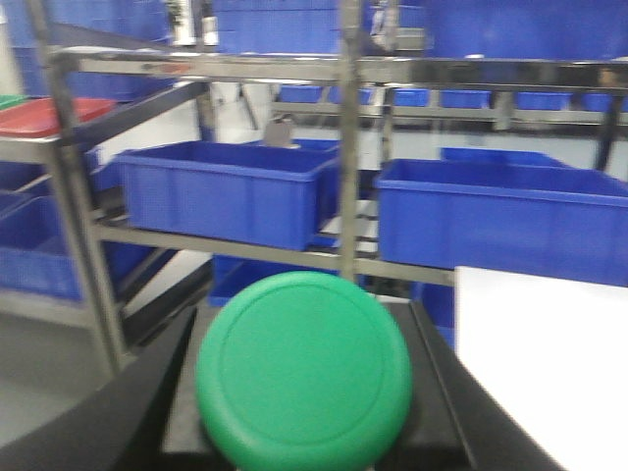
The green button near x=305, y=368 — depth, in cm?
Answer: 8.0 cm, roughly.
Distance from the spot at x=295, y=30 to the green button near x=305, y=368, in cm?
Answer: roughly 129.1 cm
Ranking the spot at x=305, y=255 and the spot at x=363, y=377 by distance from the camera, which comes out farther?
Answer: The spot at x=305, y=255.
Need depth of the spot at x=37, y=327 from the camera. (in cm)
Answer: Close to 189.7 cm.
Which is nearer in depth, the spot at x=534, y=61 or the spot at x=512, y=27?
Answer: the spot at x=534, y=61
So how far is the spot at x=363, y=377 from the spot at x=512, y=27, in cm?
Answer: It's about 121.1 cm.
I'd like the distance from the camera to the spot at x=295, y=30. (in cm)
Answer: Approximately 127.0 cm.
